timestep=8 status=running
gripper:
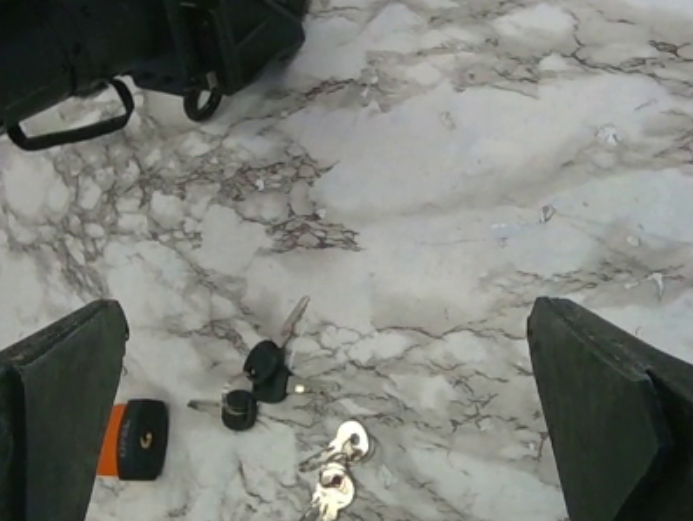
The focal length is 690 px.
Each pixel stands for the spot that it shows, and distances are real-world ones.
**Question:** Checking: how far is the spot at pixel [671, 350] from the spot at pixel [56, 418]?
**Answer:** 24 centimeters

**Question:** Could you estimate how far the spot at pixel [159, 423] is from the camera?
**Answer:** 41 centimeters

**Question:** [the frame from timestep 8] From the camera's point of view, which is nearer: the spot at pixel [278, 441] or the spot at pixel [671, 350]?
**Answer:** the spot at pixel [671, 350]

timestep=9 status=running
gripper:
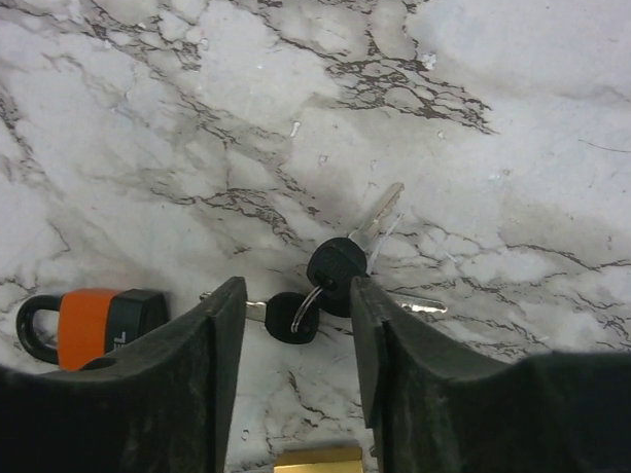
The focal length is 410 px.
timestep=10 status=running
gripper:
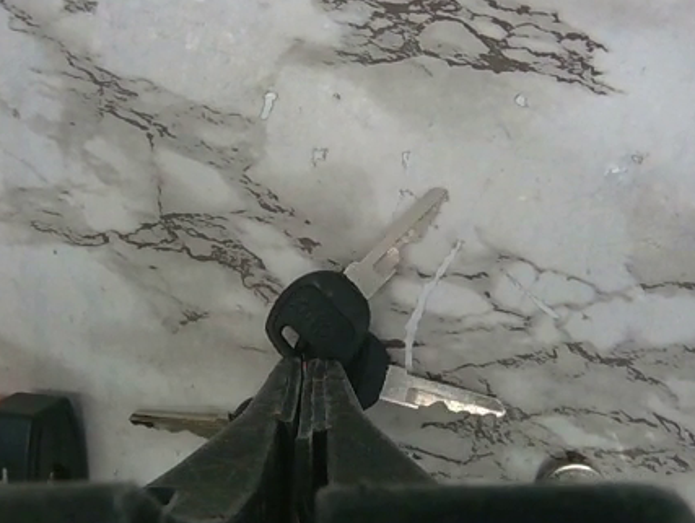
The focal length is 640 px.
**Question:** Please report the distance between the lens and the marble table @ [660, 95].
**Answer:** 15 centimeters

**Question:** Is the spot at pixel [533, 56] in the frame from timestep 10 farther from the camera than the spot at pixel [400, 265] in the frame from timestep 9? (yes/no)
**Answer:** no

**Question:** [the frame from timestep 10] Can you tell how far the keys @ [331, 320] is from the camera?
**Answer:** 15 centimeters

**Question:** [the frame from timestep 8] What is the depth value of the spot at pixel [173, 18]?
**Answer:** 35 centimeters

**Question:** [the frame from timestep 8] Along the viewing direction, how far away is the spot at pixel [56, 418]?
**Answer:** 12 centimeters

